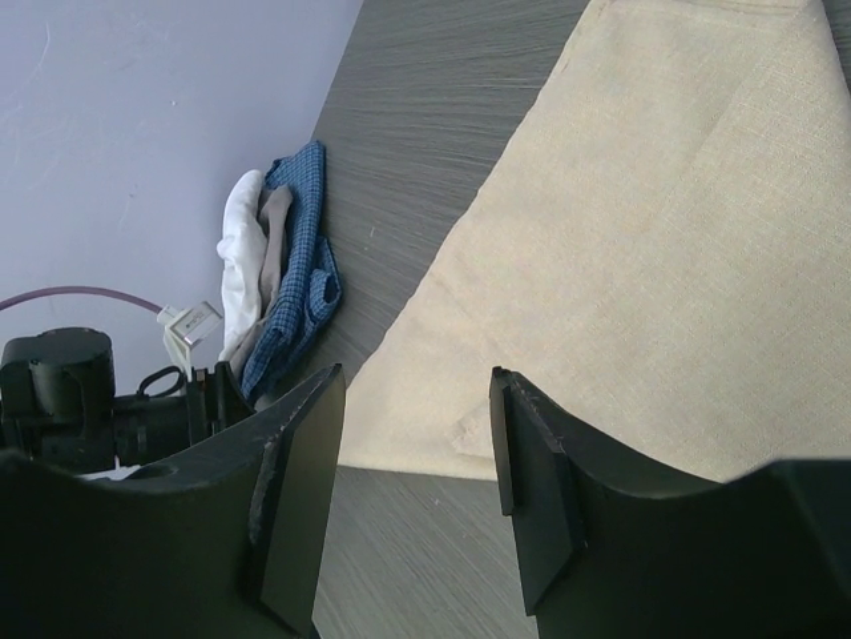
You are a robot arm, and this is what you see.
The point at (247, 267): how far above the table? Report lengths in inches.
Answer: 2.9 inches
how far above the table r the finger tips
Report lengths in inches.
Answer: 7.0 inches
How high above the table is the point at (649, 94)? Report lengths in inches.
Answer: 0.0 inches
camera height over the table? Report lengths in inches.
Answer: 10.8 inches
